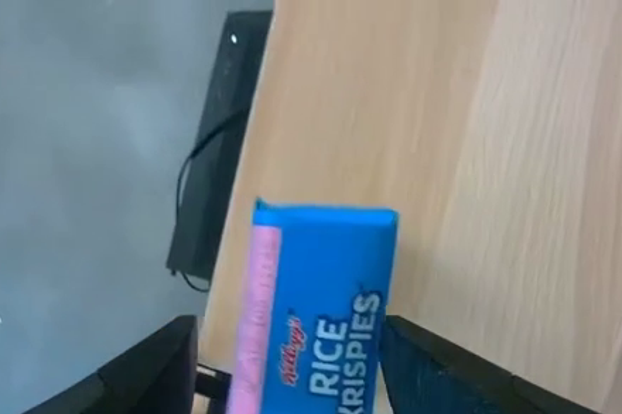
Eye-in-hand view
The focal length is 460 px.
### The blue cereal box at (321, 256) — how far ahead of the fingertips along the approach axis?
Roughly 0.8 centimetres.

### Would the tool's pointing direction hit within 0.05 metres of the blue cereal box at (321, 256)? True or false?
True

